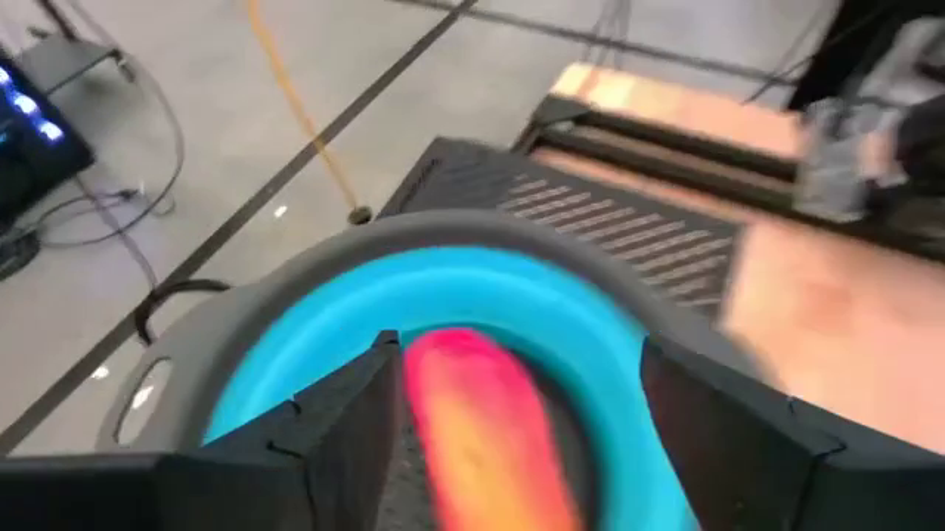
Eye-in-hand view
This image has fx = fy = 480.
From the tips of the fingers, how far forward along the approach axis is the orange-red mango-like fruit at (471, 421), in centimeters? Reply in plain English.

The fingertips would draw even with the orange-red mango-like fruit at (471, 421) after a forward move of 6.1 cm.

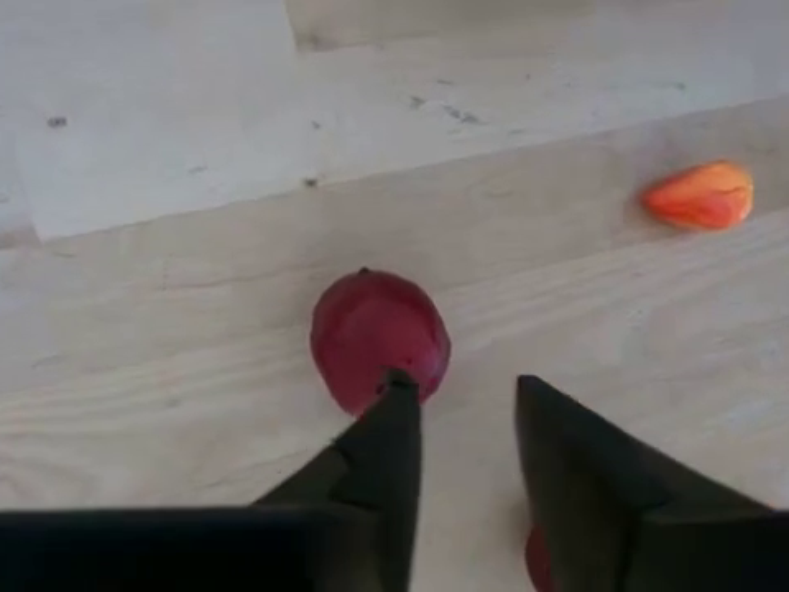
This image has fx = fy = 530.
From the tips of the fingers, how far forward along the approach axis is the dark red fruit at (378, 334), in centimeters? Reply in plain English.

The fingertips would draw even with the dark red fruit at (378, 334) after a forward move of 4.9 cm.

